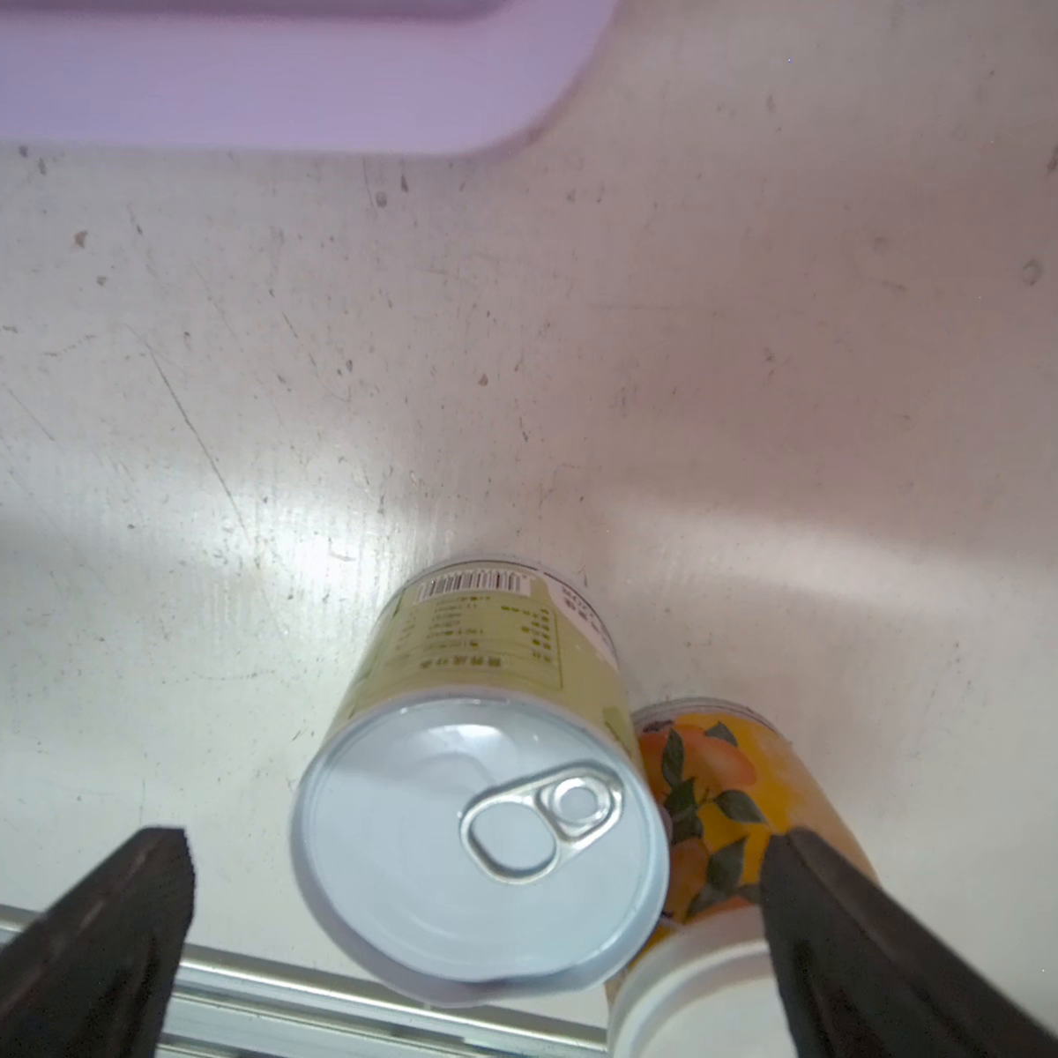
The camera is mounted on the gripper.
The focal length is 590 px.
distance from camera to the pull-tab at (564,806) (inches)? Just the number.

4.5

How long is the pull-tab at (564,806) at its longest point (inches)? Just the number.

1.3

